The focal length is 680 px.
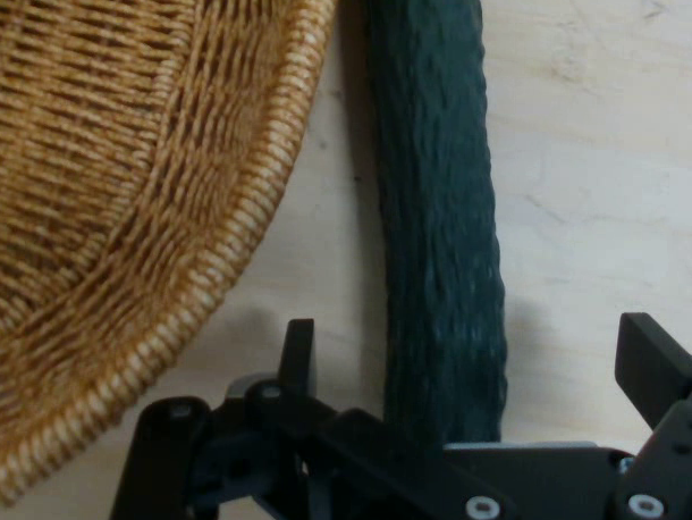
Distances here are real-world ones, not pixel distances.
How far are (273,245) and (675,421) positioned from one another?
140mm

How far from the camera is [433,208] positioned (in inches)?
7.95

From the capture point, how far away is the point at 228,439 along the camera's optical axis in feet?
0.425

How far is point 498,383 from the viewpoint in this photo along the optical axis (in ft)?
0.644

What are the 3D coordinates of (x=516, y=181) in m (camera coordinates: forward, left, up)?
(0.242, -0.060, 0.028)

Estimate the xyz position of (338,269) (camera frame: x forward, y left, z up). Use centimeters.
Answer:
(22.7, 0.2, -0.3)

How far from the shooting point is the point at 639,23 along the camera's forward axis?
0.857ft

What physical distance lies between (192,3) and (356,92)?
62 mm

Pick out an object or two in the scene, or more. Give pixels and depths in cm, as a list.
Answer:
- wicker basket (125, 191): 21.3 cm
- board (601, 158): 24.8 cm
- cucumber (438, 191): 20.3 cm

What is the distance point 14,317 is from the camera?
0.202m

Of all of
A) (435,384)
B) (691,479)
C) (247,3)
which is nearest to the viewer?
(691,479)

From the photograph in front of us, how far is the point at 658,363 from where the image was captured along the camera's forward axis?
161 millimetres

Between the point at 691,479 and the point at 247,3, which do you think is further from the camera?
the point at 247,3

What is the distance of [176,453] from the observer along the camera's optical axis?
0.116 meters

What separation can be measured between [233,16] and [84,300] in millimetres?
103

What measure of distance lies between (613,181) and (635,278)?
36 mm

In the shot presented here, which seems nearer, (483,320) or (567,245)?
(483,320)

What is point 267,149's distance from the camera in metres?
0.152
